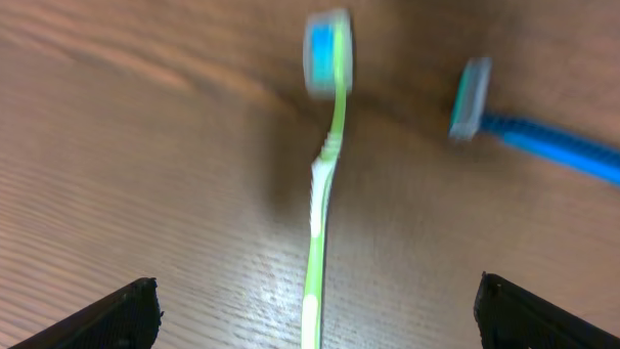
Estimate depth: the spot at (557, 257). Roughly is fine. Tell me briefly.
The estimated depth of the spot at (557, 257) from the camera is 17cm.

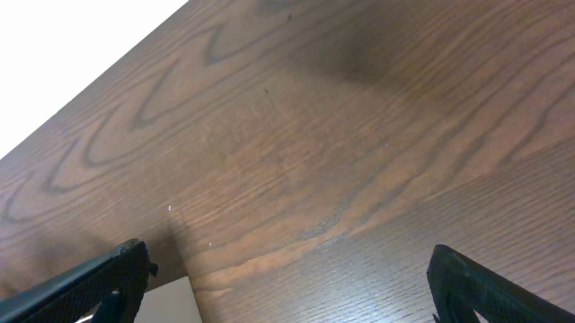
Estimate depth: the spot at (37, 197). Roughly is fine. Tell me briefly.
The estimated depth of the spot at (37, 197) from the camera is 45cm.

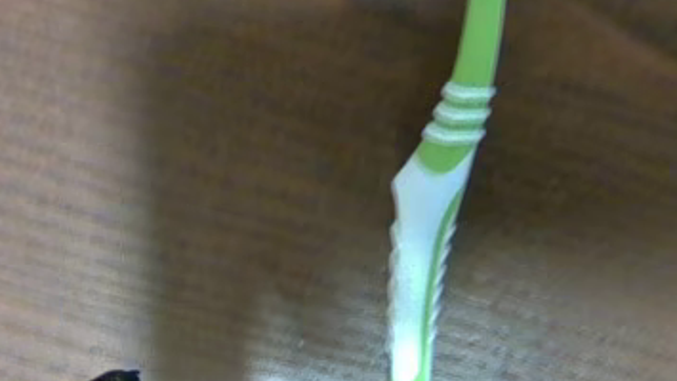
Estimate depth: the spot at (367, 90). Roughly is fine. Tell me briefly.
The estimated depth of the spot at (367, 90) from the camera is 11cm.

